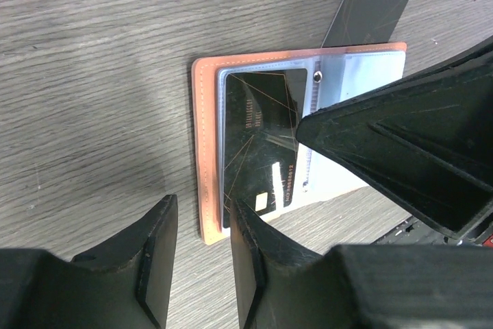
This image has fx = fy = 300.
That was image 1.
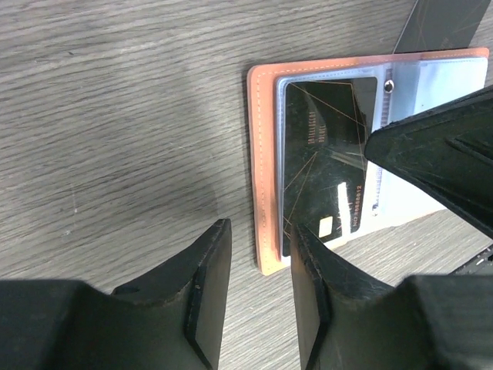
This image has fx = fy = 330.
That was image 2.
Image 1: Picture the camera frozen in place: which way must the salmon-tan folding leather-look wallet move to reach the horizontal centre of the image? left
